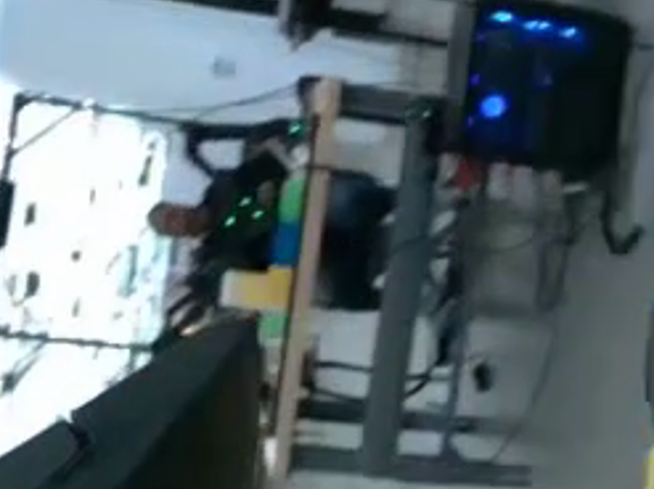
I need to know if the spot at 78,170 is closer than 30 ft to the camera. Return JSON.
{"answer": true}

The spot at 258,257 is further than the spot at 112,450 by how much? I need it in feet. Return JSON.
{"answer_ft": 9.4}

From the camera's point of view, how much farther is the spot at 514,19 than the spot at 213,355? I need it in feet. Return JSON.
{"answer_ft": 7.7}

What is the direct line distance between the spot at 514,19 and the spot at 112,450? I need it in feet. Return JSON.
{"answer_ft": 8.3}

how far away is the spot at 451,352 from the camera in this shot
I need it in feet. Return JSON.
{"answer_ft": 10.0}

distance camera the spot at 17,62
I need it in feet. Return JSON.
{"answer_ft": 13.7}

